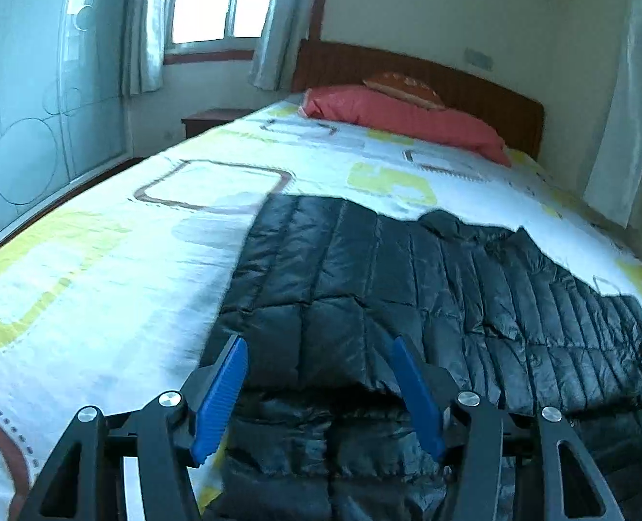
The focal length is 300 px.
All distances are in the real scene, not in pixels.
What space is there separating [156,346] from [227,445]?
102 mm

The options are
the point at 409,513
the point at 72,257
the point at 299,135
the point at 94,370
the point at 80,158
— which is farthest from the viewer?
the point at 80,158

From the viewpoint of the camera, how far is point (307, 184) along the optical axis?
523mm

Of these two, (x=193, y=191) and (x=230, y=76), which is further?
(x=230, y=76)

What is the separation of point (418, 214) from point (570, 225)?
1.887 ft

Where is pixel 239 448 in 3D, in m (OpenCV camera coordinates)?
(-0.045, 0.102, 0.137)

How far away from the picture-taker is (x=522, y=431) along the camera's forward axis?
2.39 inches

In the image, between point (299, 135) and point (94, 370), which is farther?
point (299, 135)

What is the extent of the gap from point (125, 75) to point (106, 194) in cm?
204.9

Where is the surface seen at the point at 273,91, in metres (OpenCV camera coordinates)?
(-0.282, -1.020, 1.591)

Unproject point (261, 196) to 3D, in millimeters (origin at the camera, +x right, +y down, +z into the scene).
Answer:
(-94, -102, 461)

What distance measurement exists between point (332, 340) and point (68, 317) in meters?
0.240

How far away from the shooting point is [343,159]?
68.5cm

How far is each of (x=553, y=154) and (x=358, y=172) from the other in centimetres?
158.4

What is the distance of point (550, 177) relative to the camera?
3.826 feet

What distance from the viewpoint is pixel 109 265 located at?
0.262 metres

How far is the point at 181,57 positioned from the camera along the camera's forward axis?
162.3 centimetres

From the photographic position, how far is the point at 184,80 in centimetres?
170.0

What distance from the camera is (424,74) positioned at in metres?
1.446

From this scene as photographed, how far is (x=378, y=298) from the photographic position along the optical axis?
7.82 inches

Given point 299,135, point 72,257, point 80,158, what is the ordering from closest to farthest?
point 72,257 < point 299,135 < point 80,158

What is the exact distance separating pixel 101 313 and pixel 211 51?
2.153m

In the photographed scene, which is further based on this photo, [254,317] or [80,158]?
[80,158]
